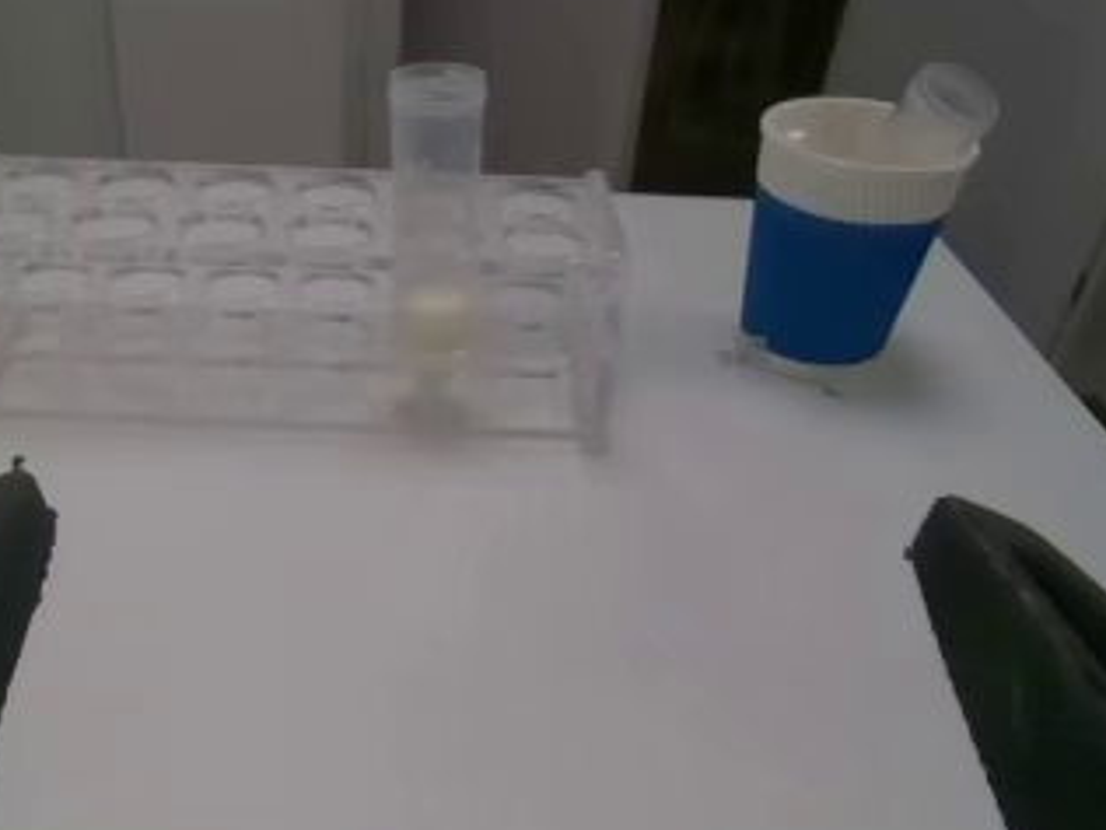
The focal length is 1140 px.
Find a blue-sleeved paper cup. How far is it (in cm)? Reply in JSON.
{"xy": [852, 204], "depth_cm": 40.4}
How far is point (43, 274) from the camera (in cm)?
38.7
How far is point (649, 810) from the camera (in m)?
0.290
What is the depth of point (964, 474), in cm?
41.0
